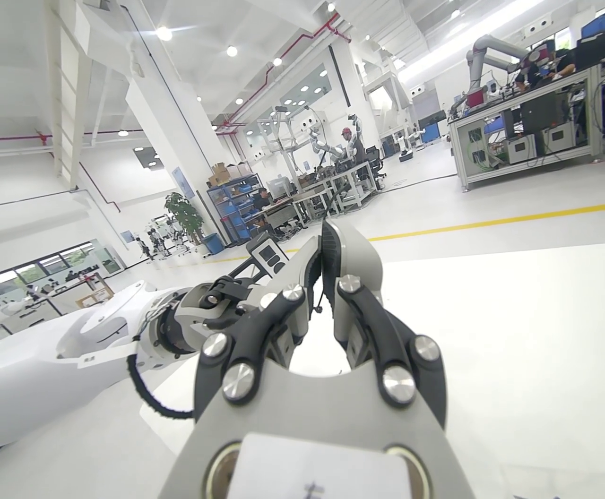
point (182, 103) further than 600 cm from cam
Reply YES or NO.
NO
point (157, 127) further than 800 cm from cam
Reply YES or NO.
NO
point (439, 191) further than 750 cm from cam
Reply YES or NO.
NO
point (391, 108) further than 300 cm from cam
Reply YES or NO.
YES
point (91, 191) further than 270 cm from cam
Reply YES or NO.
YES
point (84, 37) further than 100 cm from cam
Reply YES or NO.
YES
